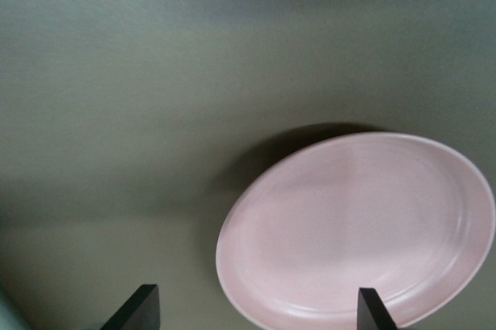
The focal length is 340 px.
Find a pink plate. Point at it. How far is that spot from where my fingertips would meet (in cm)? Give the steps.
Where the fingertips would meet: pixel (259, 305), depth: about 16.4 cm
Pink plate: pixel (356, 235), depth: about 25.3 cm
Forward = object depth - fingertip depth = 25.3 - 16.4 = 8.9 cm
Right of the fingertips: about 6.7 cm
Down from the fingertips: about -1.9 cm
Distance = sqrt(forward^2 + right^2 + down^2) = sqrt(8.9^2 + 6.7^2 + (-1.9)^2) = 11.3 cm
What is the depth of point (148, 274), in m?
0.259
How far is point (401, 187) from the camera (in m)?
0.233
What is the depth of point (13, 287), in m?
0.252
